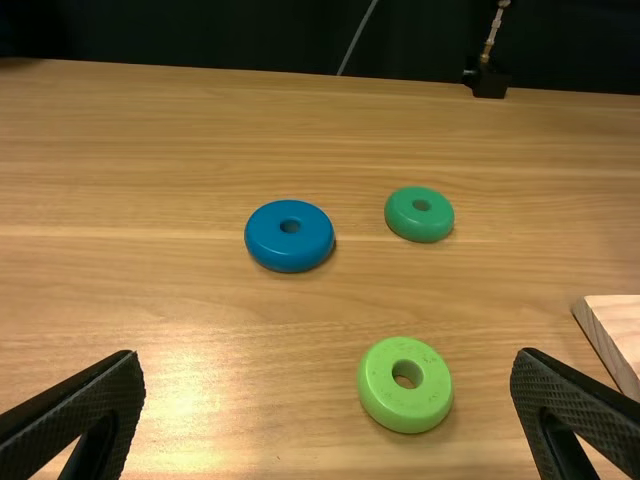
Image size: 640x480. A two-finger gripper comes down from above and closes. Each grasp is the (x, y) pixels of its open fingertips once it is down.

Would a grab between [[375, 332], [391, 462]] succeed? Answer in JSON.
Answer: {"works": true}

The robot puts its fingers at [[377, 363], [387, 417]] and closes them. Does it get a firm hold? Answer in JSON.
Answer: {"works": false, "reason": "too_narrow"}

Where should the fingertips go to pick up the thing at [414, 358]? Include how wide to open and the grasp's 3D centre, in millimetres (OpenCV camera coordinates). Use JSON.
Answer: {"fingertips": [[343, 358], [464, 424]], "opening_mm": 74, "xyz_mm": [44, 85, 219]}

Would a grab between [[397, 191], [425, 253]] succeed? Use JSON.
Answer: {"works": true}

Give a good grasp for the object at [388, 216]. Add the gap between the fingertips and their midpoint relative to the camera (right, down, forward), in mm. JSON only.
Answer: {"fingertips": [[372, 206], [464, 233]], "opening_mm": 79, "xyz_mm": [79, -16, 332]}

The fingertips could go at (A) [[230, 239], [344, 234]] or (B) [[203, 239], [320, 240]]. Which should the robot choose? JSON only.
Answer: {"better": "A", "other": "finger_hits_object"}

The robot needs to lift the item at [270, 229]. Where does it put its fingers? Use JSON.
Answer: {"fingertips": [[231, 240], [345, 243]]}

